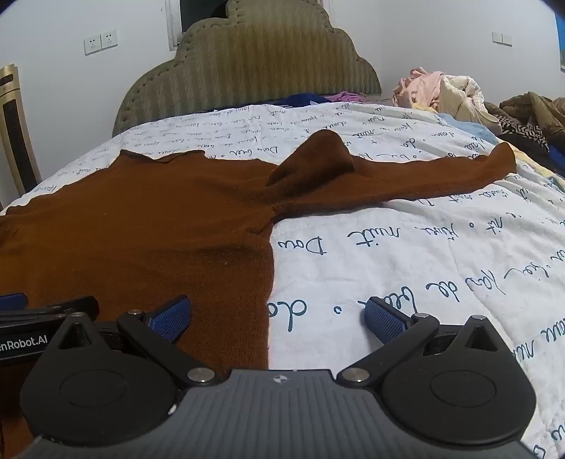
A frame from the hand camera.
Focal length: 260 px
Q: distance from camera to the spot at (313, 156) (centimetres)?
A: Looks like 25.7 centimetres.
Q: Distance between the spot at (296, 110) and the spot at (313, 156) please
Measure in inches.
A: About 18.4 inches.
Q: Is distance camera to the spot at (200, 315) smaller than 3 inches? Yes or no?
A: no
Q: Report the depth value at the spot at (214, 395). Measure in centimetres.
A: Roughly 5.0 centimetres from the viewpoint.
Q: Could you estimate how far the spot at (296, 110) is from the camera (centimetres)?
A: Roughly 64.6 centimetres.
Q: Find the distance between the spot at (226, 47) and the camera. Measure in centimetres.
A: About 113.1 centimetres.
